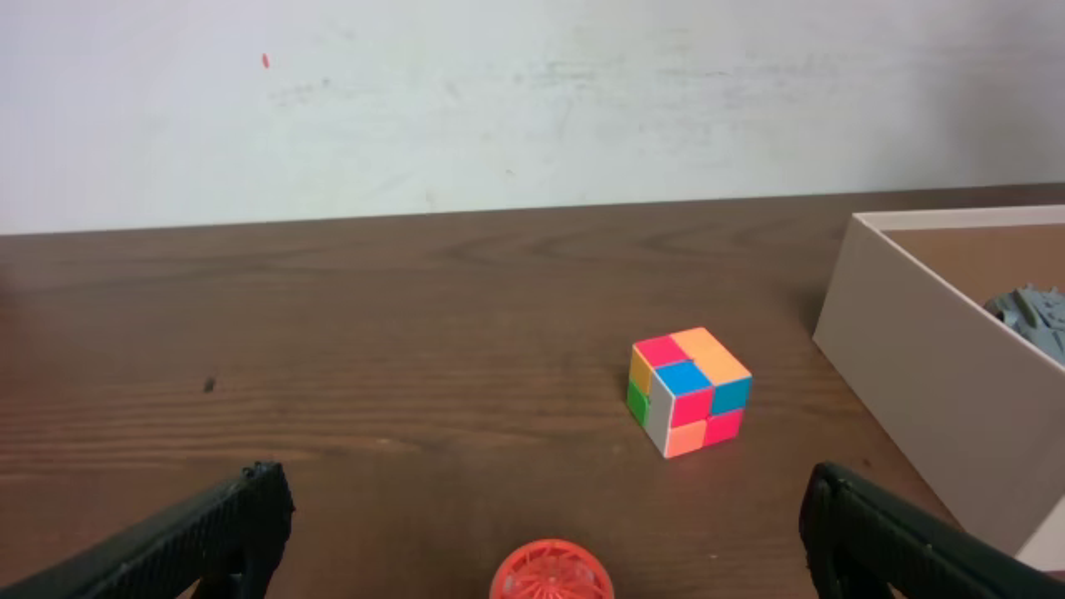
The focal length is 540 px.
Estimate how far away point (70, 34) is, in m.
0.49
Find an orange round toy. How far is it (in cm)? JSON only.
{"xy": [553, 571], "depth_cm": 22.9}
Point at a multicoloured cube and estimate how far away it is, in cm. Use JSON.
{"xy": [689, 381], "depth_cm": 29.1}
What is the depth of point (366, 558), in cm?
26.3
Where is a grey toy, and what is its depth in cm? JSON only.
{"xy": [1029, 308], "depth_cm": 30.8}
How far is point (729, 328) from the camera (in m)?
0.42
